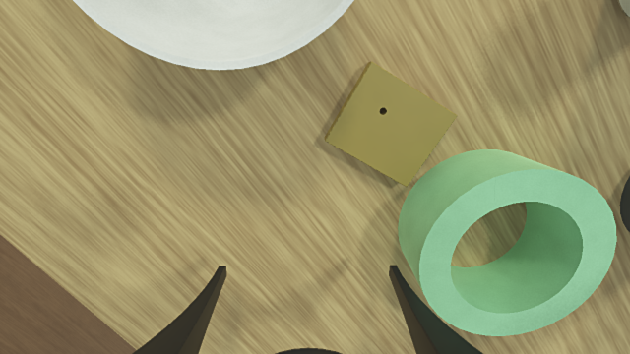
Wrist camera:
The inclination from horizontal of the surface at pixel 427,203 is 90°.
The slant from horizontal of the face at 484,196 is 0°.
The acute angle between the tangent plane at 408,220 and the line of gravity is 0°.
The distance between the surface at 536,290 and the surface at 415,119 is 5 in.
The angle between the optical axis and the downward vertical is 18°.
